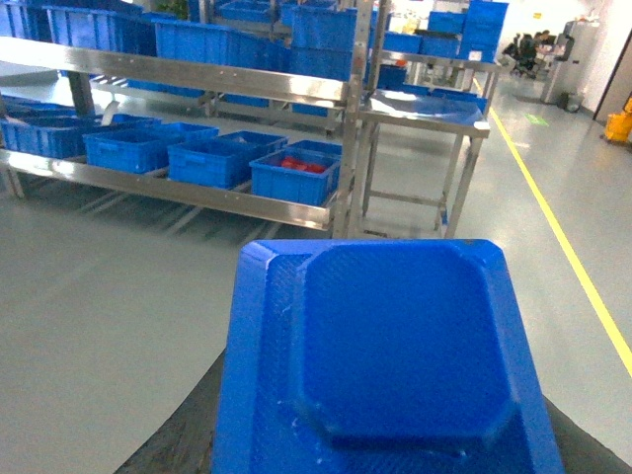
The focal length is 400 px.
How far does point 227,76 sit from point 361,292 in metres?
1.747

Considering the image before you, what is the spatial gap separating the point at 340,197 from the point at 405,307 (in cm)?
185.3

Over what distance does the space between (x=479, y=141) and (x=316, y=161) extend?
2.880ft

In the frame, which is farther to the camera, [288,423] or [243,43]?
[243,43]

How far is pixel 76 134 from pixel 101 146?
0.276 m

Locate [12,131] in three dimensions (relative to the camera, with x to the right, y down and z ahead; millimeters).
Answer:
(-1611, -591, 2043)

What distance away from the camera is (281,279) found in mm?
66

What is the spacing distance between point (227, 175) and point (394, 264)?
76.81 inches

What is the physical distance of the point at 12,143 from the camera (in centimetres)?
208.2

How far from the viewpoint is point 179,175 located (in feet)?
6.413

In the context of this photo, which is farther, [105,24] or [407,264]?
[105,24]

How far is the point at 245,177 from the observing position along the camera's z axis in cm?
210.3

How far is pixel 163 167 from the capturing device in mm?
2104

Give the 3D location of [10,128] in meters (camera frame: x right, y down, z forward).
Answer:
(-1.617, -0.605, 2.038)

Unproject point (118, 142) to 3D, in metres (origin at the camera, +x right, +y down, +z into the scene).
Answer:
(-0.999, -0.500, 1.911)

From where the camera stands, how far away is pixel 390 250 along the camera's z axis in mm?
67

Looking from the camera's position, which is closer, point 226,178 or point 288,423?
point 288,423

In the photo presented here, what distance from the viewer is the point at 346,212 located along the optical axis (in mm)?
1980

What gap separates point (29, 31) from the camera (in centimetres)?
176.3

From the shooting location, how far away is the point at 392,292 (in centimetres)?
6.4

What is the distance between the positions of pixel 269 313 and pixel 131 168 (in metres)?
2.147
